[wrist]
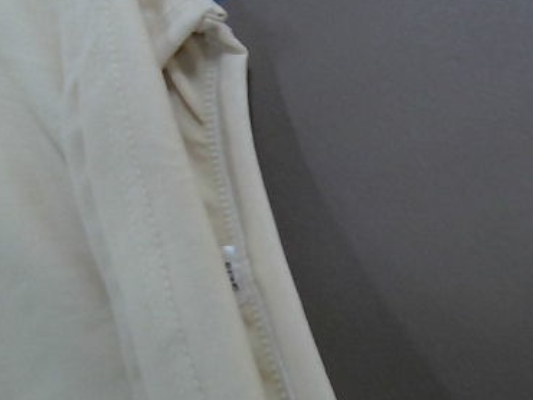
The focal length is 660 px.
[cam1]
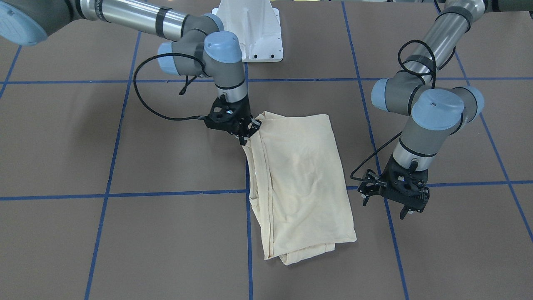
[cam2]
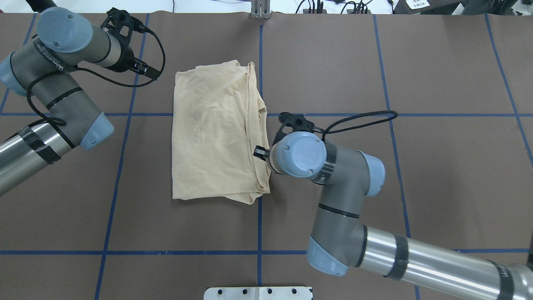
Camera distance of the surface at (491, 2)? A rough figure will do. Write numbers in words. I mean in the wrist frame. twenty-two centimetres
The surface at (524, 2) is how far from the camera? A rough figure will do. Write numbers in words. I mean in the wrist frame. twenty-two centimetres
